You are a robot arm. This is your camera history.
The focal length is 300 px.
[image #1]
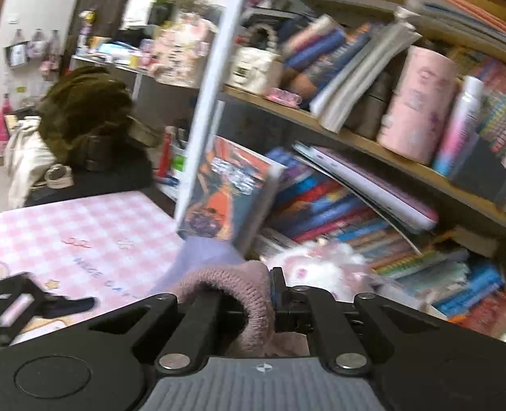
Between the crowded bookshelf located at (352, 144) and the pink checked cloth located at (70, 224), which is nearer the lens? The crowded bookshelf
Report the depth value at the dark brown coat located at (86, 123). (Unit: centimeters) 67.7 centimeters
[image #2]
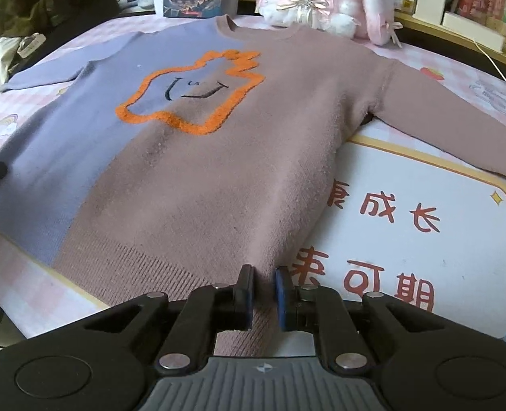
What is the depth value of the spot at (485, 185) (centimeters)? 21.0 centimeters
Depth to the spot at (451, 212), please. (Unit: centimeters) 19.5 centimeters
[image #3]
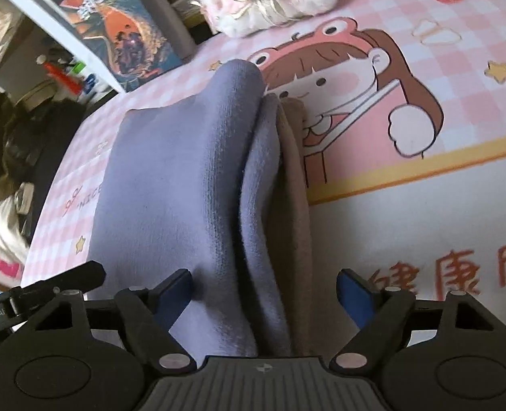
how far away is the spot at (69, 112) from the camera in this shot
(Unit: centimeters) 61.1 centimeters
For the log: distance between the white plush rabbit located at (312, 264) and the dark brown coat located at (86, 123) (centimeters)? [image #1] 64.9 centimeters
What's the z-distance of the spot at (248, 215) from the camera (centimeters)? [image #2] 17.8 centimeters
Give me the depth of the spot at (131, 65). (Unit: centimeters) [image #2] 36.0 centimeters
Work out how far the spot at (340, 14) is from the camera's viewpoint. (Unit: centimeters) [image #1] 54.9 centimeters
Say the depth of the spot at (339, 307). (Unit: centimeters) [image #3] 15.6 centimeters
